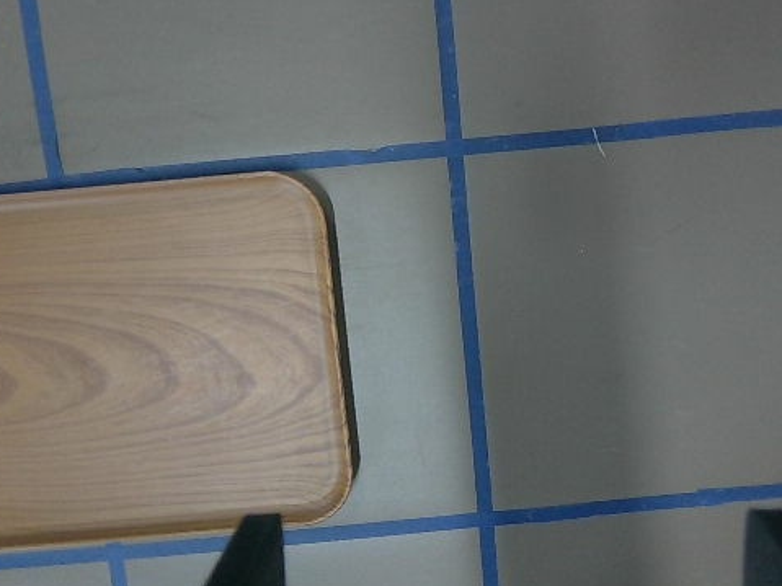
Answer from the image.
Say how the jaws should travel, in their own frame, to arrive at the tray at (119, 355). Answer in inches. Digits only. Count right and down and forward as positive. (-8.7, 1.4, 12.3)
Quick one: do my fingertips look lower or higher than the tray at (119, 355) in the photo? Lower
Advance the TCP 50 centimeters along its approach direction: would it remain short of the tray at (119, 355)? No
